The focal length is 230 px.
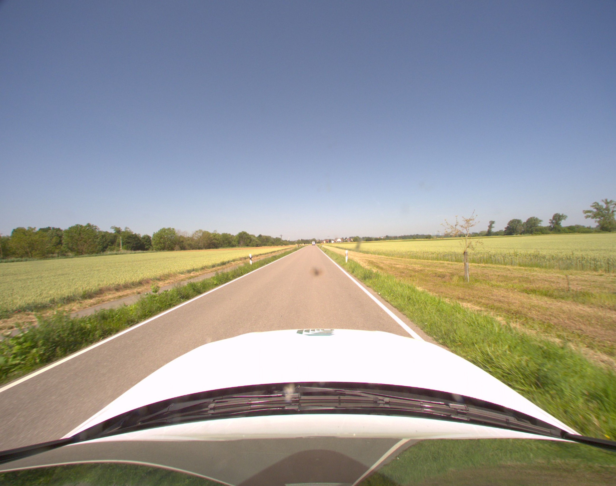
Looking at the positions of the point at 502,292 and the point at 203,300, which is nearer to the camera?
the point at 203,300

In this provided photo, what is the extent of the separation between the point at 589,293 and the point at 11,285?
2856 centimetres

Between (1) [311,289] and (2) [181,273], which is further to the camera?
(2) [181,273]

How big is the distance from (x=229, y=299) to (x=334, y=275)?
527cm

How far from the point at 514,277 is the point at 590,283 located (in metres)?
2.37

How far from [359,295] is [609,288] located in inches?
376

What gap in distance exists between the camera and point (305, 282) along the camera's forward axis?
9045 mm

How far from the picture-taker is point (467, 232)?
1131cm

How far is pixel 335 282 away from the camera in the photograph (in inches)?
348

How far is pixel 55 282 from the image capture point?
46.5 feet

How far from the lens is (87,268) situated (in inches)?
1076

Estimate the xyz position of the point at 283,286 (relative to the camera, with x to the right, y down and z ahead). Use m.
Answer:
(-1.03, 1.61, 8.34)

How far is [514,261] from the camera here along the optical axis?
1580 cm

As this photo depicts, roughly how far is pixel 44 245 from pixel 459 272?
120373mm

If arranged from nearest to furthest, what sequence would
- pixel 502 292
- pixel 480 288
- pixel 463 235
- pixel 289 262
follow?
pixel 502 292, pixel 480 288, pixel 463 235, pixel 289 262

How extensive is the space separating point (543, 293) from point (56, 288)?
2046 cm

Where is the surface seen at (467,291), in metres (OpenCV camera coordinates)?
(6.09, 1.92, 9.06)

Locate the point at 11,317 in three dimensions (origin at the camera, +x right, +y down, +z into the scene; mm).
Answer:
(-9389, 2331, 7202)

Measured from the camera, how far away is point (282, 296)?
679 centimetres

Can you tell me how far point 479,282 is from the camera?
10612 mm

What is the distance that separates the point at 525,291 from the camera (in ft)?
28.1

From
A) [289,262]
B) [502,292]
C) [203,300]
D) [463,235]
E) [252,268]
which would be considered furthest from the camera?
[289,262]

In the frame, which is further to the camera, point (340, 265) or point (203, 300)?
point (340, 265)
